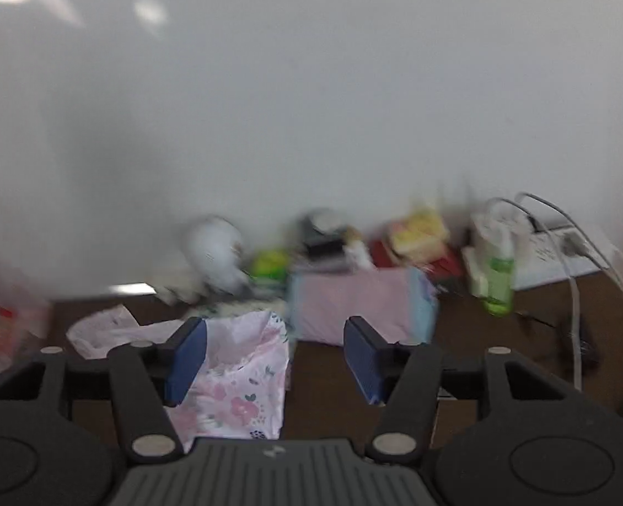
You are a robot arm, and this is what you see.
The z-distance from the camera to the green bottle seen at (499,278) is 45.6 cm.
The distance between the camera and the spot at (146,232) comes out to 63.8 cm.
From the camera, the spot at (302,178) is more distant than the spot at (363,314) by 9.3 cm.
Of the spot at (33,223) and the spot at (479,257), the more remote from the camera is the spot at (33,223).
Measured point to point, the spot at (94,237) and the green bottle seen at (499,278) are 64.1 cm apart.
